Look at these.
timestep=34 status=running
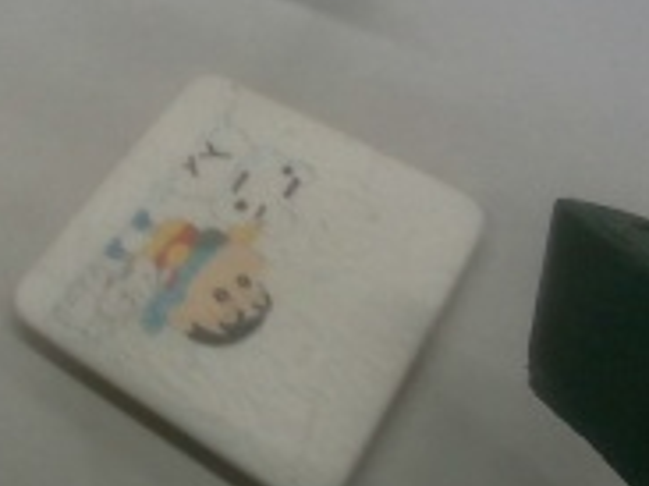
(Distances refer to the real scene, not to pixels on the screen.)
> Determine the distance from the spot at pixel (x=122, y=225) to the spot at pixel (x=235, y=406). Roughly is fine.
4 cm
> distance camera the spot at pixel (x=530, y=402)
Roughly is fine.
13 cm
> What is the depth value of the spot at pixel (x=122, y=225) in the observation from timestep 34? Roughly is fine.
13 cm
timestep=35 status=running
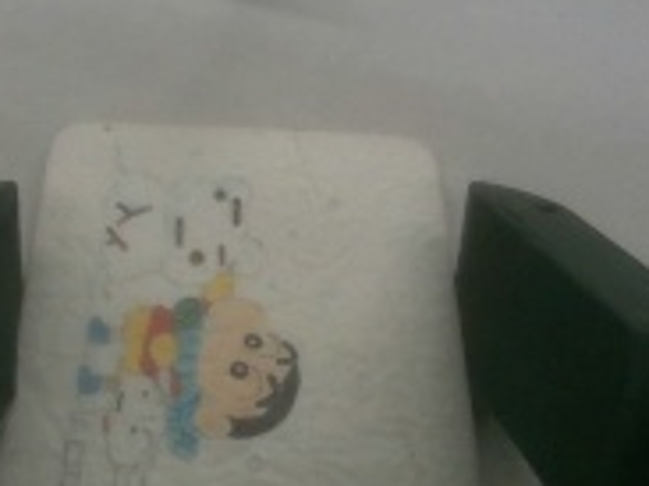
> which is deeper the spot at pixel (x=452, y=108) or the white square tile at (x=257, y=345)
the spot at pixel (x=452, y=108)
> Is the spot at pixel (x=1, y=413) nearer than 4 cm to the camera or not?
no
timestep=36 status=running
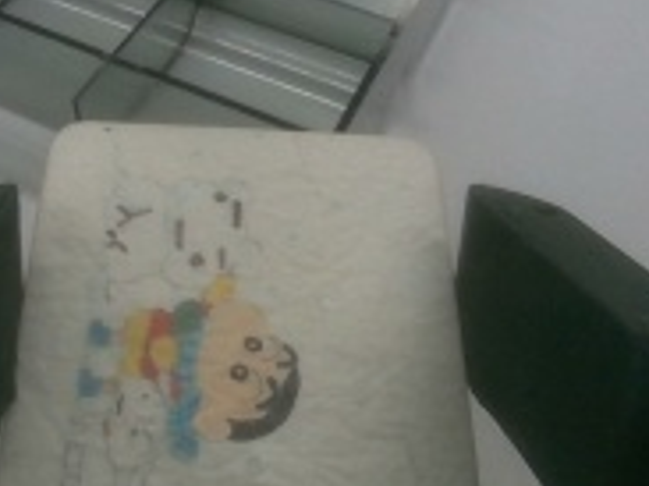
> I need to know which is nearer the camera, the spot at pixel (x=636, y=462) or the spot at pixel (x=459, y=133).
the spot at pixel (x=636, y=462)
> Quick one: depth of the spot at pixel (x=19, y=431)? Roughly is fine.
8 cm
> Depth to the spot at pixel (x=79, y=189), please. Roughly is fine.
9 cm
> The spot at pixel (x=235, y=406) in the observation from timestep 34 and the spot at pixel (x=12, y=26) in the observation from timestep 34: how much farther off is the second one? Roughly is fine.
3 cm
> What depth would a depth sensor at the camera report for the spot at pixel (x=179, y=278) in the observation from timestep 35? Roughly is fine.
9 cm
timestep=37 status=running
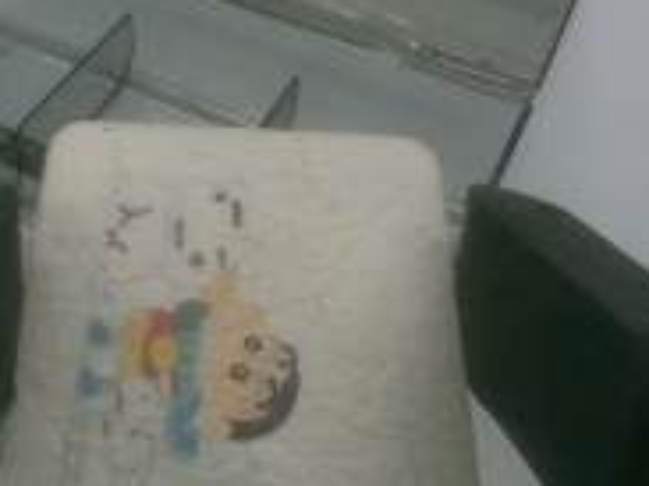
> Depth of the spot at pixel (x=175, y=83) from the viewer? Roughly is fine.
25 cm
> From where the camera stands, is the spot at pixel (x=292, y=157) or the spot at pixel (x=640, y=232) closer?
the spot at pixel (x=292, y=157)
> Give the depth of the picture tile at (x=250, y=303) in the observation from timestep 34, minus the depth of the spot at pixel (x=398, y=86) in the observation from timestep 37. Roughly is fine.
-14 cm
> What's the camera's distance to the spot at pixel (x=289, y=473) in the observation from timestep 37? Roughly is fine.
8 cm
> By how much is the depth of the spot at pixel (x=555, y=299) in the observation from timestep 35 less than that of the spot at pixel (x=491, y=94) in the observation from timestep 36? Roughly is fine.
15 cm
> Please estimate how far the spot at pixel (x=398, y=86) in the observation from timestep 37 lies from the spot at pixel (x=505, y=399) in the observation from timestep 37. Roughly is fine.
20 cm
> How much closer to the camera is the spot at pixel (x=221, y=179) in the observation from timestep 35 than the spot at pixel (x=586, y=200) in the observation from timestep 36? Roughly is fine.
11 cm
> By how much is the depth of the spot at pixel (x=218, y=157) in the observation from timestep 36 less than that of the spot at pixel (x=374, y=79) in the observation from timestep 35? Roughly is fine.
4 cm
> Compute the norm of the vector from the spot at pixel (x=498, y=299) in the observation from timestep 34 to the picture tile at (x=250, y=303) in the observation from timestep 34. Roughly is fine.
4 cm
